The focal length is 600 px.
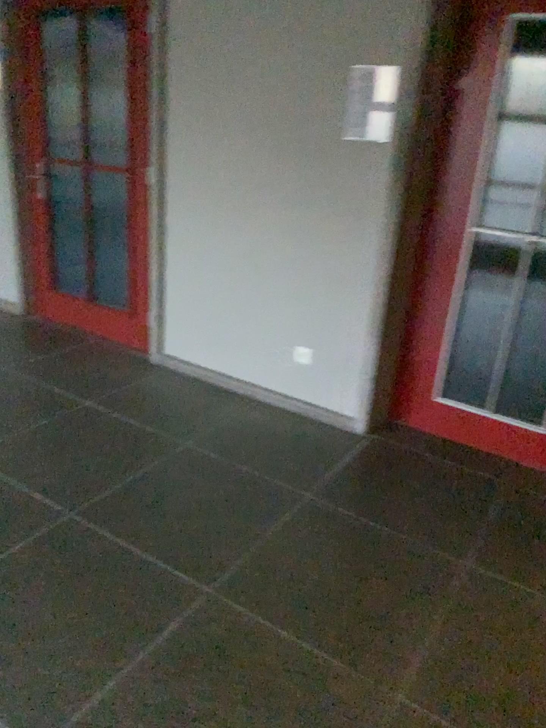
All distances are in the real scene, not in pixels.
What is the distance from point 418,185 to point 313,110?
0.60 m

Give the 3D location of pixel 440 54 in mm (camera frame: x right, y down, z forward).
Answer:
(725, -1297, 2592)

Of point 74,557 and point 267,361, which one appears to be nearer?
point 74,557

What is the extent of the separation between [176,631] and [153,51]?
9.17 ft

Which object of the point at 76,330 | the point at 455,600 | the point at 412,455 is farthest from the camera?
the point at 76,330

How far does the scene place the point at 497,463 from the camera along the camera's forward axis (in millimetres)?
2924

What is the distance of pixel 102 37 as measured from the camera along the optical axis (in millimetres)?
3348

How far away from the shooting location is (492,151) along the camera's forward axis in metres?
2.68

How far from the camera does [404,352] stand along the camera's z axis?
10.2 ft

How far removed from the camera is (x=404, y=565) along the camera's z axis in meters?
2.19

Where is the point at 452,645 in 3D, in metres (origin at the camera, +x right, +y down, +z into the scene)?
(0.56, 0.90, 1.87)

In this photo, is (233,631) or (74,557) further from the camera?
(74,557)

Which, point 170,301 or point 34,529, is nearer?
point 34,529

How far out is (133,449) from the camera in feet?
9.16

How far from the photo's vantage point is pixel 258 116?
2.98 metres

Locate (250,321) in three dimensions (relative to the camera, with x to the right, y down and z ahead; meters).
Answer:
(-0.12, -0.19, 3.34)

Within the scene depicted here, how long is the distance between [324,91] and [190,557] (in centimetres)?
209

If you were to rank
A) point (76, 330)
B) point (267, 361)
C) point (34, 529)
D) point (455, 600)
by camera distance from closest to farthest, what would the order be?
point (455, 600)
point (34, 529)
point (267, 361)
point (76, 330)

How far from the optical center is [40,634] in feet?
5.82

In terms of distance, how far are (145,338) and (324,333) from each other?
48.2 inches

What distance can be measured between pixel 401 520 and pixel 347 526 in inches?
9.3

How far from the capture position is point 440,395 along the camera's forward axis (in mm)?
3121

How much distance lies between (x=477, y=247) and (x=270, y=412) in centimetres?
134
